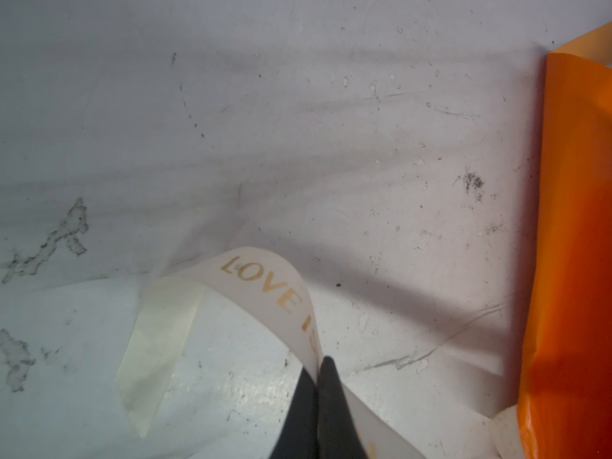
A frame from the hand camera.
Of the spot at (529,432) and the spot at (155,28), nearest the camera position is the spot at (155,28).
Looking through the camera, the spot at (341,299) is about 163 mm away.
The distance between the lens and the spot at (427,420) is 178 mm.
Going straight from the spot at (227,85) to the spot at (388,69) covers 103 mm.
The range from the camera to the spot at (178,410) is 146 mm.
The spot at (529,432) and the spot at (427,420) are 71 mm apart.
